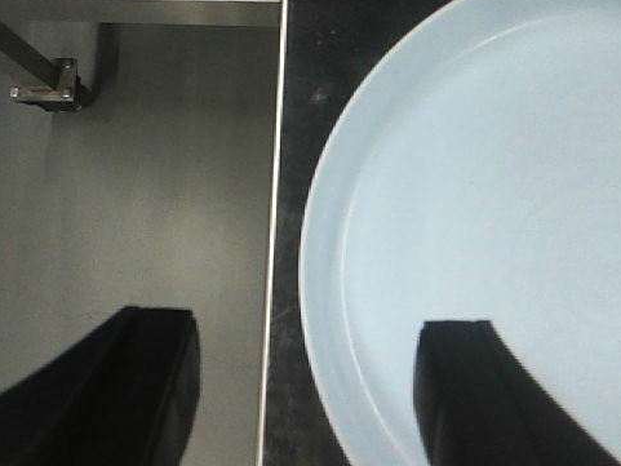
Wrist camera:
delta depth the spot at pixel x=39, y=216 vs the spot at pixel x=424, y=305?
A: 819 millimeters B: 1699 millimeters C: 1180 millimeters D: 2447 millimeters
=> A
Depth comparison between the spot at pixel x=475, y=159 and the spot at pixel x=446, y=422: which is farther?
A: the spot at pixel x=446, y=422 B: the spot at pixel x=475, y=159
=> B
Need depth of the spot at pixel x=515, y=43 from the camera.
A: 104 millimeters B: 409 millimeters C: 206 millimeters D: 52 millimeters
=> C
How much distance separates the camera from the spot at pixel x=195, y=374?
A: 62 millimeters B: 198 millimeters C: 110 millimeters D: 355 millimeters
=> C
Need depth of the spot at pixel x=138, y=240 from the camera.
A: 1563 millimeters B: 1001 millimeters C: 641 millimeters
=> B
Determine the distance from the spot at pixel x=39, y=216 to the spot at pixel x=515, y=43.
A: 541 millimeters B: 949 millimeters
=> B
I'd like to know the distance between the spot at pixel x=475, y=159 and the spot at pixel x=138, y=240.
A: 863 millimeters B: 1624 millimeters C: 3056 millimeters D: 5752 millimeters
=> A
